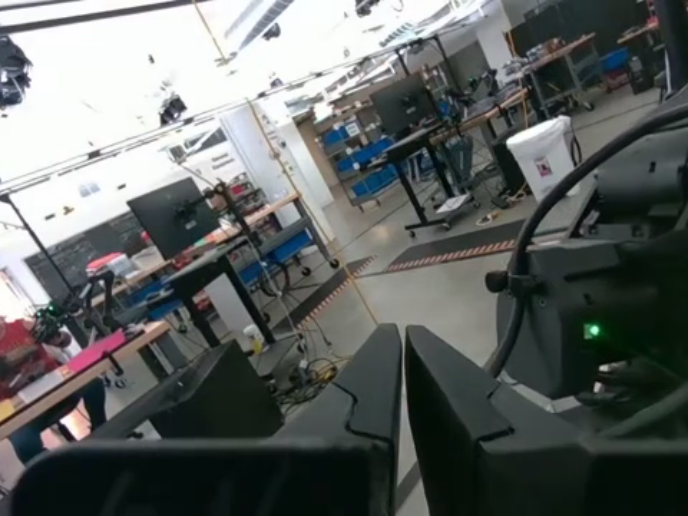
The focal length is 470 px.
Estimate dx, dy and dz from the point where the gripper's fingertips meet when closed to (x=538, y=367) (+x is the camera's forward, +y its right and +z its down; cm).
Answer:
(12.6, 8.6, 3.7)

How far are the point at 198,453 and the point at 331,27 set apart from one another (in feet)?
19.420

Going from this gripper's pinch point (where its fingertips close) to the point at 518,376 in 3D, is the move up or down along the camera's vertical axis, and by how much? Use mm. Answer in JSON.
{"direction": "down", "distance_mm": 45}

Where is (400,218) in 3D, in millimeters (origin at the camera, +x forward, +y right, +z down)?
(5522, 678, -468)

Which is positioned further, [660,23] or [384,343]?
[660,23]

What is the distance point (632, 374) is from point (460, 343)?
234.4 centimetres

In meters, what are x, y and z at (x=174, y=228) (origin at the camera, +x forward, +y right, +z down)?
(2.948, -1.064, -0.184)

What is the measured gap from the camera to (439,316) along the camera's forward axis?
2908mm

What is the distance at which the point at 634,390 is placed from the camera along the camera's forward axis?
24.2cm

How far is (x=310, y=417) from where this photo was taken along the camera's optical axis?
2.50 inches

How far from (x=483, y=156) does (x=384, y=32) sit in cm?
193.6

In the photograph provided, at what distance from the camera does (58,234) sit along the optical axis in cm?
479.1

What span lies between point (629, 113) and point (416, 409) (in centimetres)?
533.7

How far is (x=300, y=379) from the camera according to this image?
2967mm

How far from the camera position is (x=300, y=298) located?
14.981ft

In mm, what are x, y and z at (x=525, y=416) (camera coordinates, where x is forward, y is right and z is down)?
(62, 25, 22)

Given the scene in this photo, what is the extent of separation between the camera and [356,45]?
5.445 metres

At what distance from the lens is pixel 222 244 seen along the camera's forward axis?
3384 millimetres

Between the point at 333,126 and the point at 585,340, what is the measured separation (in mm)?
5778

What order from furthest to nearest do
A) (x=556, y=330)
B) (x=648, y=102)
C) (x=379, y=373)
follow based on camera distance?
1. (x=648, y=102)
2. (x=556, y=330)
3. (x=379, y=373)

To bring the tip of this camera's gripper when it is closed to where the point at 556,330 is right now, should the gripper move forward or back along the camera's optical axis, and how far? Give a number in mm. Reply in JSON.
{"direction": "forward", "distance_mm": 111}

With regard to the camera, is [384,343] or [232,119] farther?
[232,119]

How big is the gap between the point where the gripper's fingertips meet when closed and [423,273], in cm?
365.4

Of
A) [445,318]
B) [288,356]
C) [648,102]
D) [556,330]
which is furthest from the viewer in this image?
[648,102]

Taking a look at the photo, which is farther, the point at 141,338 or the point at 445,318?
the point at 445,318

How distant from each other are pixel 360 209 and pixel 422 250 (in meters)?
1.850

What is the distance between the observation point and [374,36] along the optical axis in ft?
17.795
